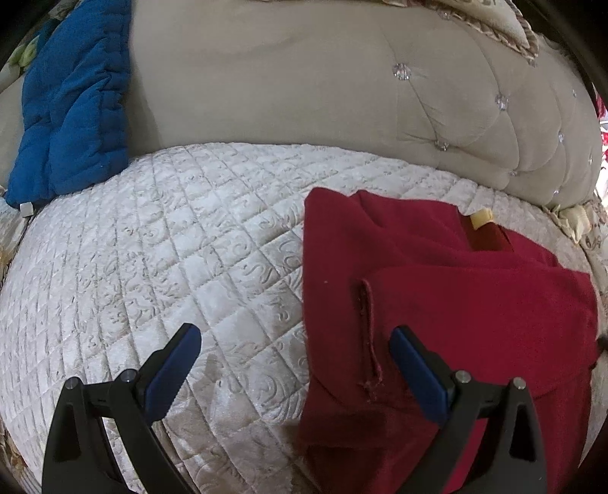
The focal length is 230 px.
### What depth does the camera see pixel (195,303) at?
16.0 centimeters

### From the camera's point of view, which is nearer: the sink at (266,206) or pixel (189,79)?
No sink visible

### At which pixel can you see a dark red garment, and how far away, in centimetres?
(456,304), 11.3 centimeters

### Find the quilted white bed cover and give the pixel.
(152,266)

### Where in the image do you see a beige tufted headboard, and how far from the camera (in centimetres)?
(304,95), 26.2 centimeters

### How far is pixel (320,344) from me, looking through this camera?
11.5 centimeters

